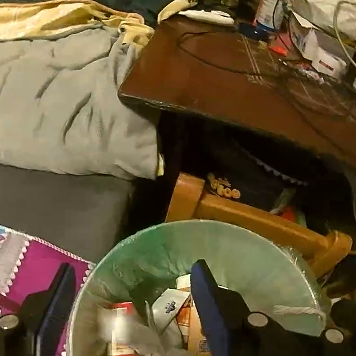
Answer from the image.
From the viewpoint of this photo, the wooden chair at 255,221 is 31.9 cm away.
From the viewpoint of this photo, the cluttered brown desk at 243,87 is 40.1 cm away.
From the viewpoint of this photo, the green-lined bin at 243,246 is 28.9 cm away.
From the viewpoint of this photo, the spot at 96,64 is 36.4 cm away.
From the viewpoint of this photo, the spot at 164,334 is 25.3 cm away.
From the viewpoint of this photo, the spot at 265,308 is 28.5 cm away.
